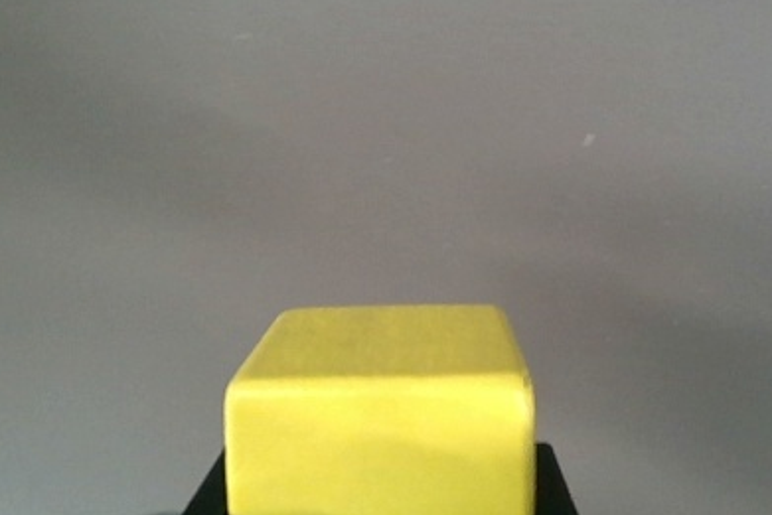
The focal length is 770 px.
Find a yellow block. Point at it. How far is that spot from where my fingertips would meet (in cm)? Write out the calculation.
Where the fingertips would meet: pixel (397, 482), depth ≈ 16.4 cm
Yellow block: pixel (384, 419), depth ≈ 12.2 cm
Ahead = object depth − fingertip depth = 12.2 − 16.4 = -4.2 cm
Right of the fingertips ≈ 0.1 cm
Down from the fingertips ≈ -2.5 cm
Total distance = √(ahead² + right² + down²) = √((-4.2)² + 0.1² + (-2.5)²) = 4.9 cm
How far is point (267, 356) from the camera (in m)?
0.135
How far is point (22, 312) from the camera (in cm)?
43.1
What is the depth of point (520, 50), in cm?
35.4
